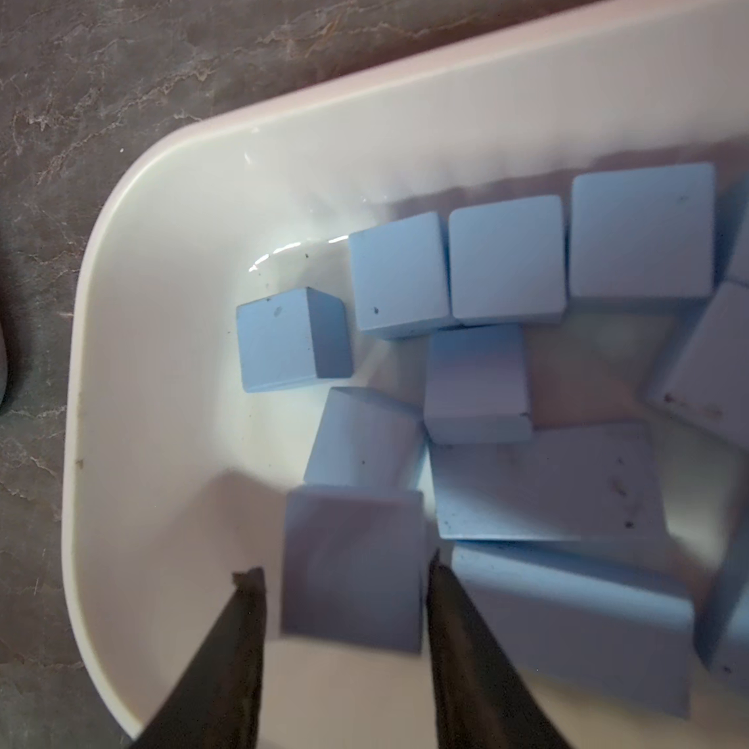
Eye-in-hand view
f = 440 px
In the gripper frame, the vertical correction needed to align with the white tray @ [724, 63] is 0.10 metres up.
The Euclidean distance from the gripper fingertips to the small blue block @ [290, 328] is 0.08 metres.
The side of the gripper that the bluish-lilac block @ [478, 375] is on is the right.
The side offset from the fingertips to the white tray works out to 0.08 metres right.
Along where the gripper points, the separation between its tips and the bluish-lilac block @ [478, 375] is 0.05 metres.
Along the tool axis, the white tray sits beyond the tool tip by 0.04 metres.
